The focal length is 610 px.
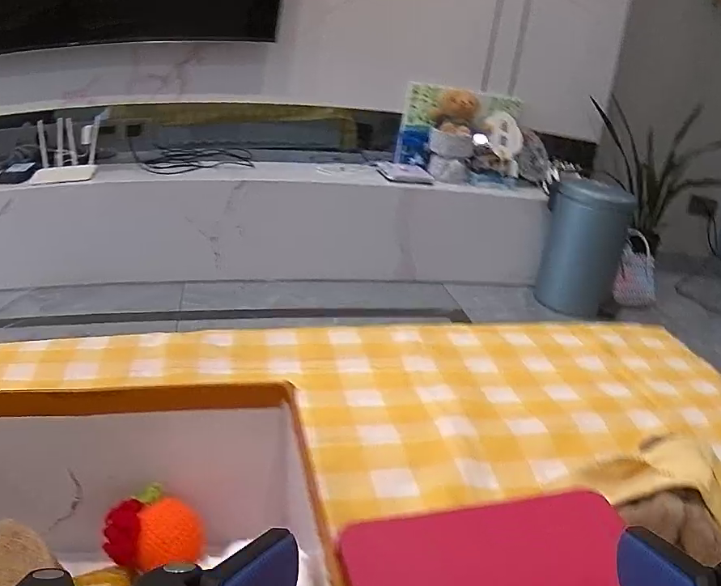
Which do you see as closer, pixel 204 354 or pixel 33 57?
pixel 204 354

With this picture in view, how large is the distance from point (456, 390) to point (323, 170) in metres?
1.403

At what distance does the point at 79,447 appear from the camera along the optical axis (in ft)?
0.946

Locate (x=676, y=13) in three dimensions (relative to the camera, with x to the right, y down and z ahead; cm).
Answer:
(113.5, -112.8, 191.7)

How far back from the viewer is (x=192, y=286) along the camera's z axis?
5.650 ft

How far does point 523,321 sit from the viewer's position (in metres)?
1.709

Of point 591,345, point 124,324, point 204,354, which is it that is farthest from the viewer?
point 124,324

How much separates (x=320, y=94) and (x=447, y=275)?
0.705 metres

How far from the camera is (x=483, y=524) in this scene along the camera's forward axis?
0.699 ft

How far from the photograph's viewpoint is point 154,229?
1.657 metres

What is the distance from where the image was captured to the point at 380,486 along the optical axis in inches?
15.80

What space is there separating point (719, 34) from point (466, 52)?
109.3 cm

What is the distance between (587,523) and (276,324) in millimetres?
1367

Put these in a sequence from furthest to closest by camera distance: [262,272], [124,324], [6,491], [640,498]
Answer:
[262,272]
[124,324]
[640,498]
[6,491]

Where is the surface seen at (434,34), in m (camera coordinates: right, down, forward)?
(0.209, -0.843, 1.829)

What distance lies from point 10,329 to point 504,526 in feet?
5.134

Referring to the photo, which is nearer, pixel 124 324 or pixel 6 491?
pixel 6 491

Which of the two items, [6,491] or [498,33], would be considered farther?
[498,33]

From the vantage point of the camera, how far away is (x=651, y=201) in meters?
1.992

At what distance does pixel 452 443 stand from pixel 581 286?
56.93 inches

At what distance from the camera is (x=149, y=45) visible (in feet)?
5.480

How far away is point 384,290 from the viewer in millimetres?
1799

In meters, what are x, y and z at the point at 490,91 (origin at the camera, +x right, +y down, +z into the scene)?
(0.413, -0.689, 1.939)
